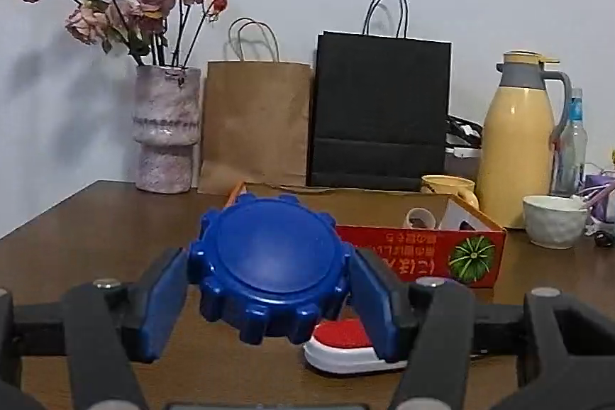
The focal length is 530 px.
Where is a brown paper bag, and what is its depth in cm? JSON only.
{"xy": [257, 125], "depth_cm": 101.4}
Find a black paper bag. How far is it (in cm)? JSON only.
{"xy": [381, 111], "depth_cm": 96.7}
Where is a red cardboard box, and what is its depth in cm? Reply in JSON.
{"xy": [423, 250], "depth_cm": 56.3}
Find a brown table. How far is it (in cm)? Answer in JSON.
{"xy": [47, 260], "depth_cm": 57.1}
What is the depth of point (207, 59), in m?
1.07
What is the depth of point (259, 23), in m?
1.06
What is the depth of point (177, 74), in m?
0.95
